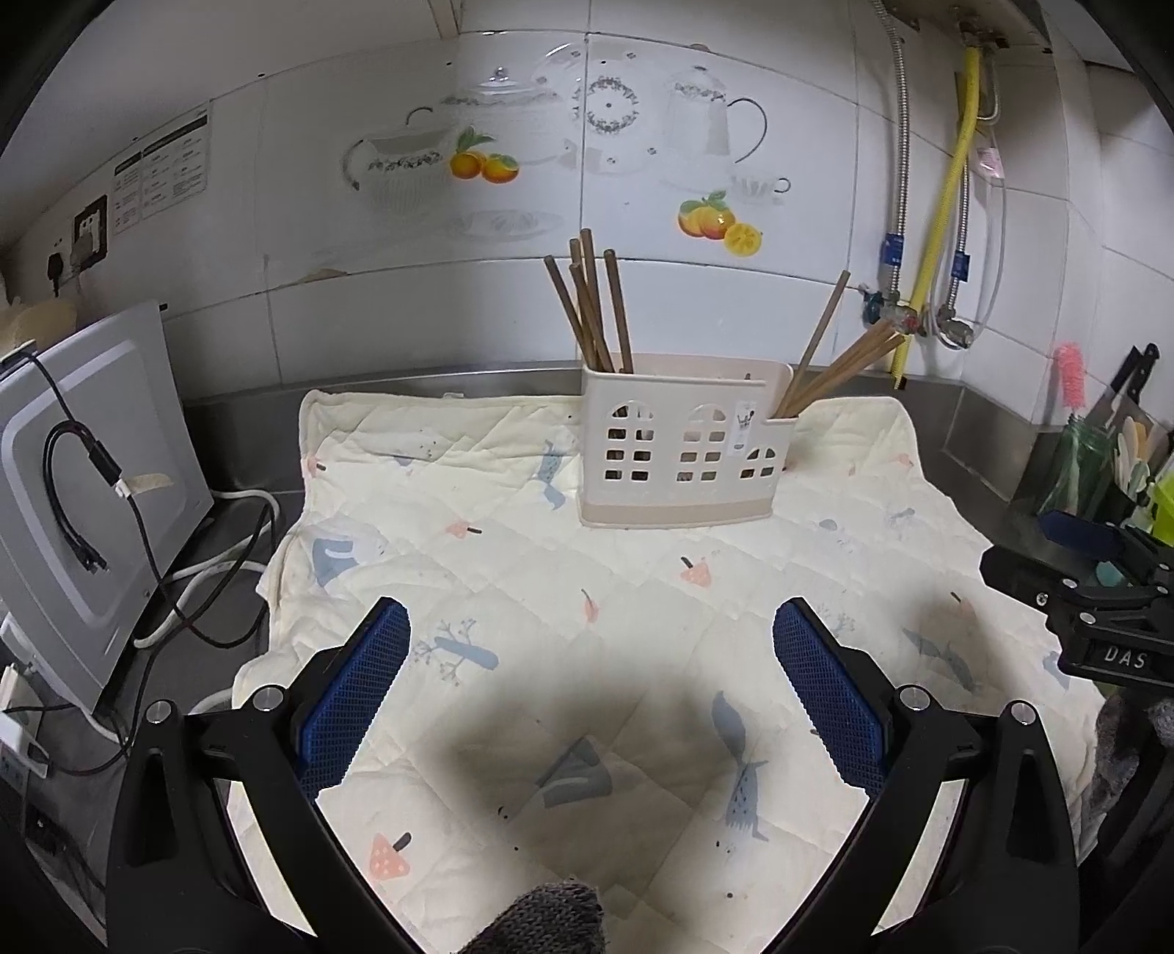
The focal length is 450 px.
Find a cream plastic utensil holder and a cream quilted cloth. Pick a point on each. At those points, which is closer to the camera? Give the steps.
Cream plastic utensil holder: at (682, 445), depth ~ 36.9 cm
Cream quilted cloth: at (593, 710), depth ~ 24.9 cm
Comparison: 24.9 < 36.9
Closer to the camera: cream quilted cloth
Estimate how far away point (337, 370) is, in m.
0.419
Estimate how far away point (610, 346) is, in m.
0.462
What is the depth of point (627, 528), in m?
0.405
